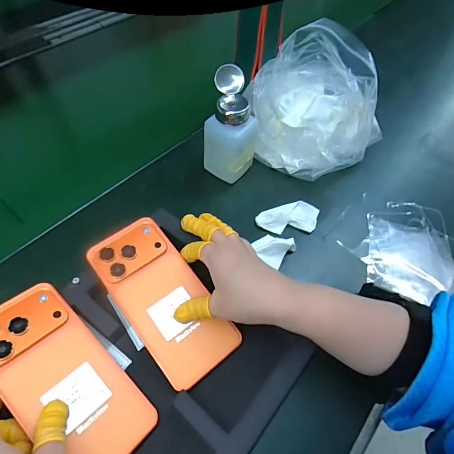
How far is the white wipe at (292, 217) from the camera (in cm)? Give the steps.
Opposite edges: (255, 219), (318, 215)
Actual span across the line of sight ≈ 7.8 cm
Span in the image = √((318 - 255)² + (219 - 215)²) = 63 px
Focal length ≈ 330 px
Distance = focal length × actual span / span in the image = 330 × 7.8 / 63 = 40.9 cm
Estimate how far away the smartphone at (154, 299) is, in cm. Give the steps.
Opposite edges: (112, 234), (213, 369)
Actual span across the line of sight ≈ 16.2 cm
Span in the image = √((213 - 112)² + (369 - 234)²) = 169 px
Distance = focal length × actual span / span in the image = 330 × 16.2 / 169 = 31.6 cm
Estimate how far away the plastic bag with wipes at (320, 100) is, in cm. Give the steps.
Opposite edges: (311, 22), (311, 181)
Actual span across the line of sight ≈ 20.3 cm
Span in the image = 181 - 22 = 159 px
Distance = focal length × actual span / span in the image = 330 × 20.3 / 159 = 42.1 cm
